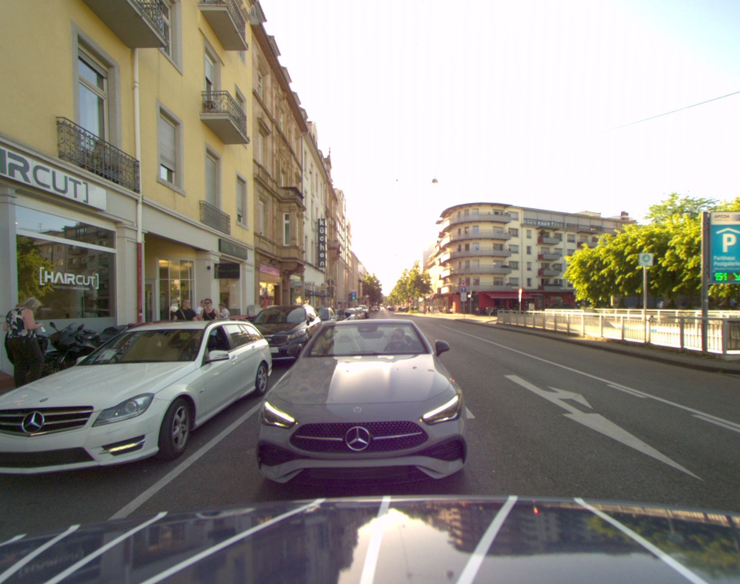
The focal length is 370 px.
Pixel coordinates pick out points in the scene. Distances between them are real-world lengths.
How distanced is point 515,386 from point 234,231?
14.0 meters

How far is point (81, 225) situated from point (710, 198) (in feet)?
185

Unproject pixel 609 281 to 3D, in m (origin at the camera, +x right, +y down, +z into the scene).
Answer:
(19.50, -0.82, 29.56)

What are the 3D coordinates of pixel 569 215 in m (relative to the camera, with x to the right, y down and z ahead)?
(36.75, -13.99, 67.61)

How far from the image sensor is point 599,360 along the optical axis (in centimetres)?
1082

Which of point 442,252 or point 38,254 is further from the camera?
point 442,252

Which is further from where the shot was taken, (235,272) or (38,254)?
(235,272)

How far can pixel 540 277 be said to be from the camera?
64688 millimetres

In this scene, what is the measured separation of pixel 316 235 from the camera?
122 feet

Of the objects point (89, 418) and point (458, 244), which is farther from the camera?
point (458, 244)

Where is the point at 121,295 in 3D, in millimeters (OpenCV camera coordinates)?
(-6361, 111, 9922)

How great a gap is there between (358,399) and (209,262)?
519 inches

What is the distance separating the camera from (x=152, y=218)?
11.2m

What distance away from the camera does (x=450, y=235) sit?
2712 inches

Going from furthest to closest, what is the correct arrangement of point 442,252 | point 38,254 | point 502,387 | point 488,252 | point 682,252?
point 442,252
point 488,252
point 682,252
point 38,254
point 502,387

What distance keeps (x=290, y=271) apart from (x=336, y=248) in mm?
22349

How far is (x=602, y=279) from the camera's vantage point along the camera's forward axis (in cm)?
3005

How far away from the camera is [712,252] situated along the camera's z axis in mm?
9838

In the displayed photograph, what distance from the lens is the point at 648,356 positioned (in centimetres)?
1078

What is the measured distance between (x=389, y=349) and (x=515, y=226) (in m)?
63.5

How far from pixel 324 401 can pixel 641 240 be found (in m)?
31.7

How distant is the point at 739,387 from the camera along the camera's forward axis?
23.5 feet

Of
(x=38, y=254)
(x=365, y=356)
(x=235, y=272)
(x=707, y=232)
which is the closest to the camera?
(x=365, y=356)
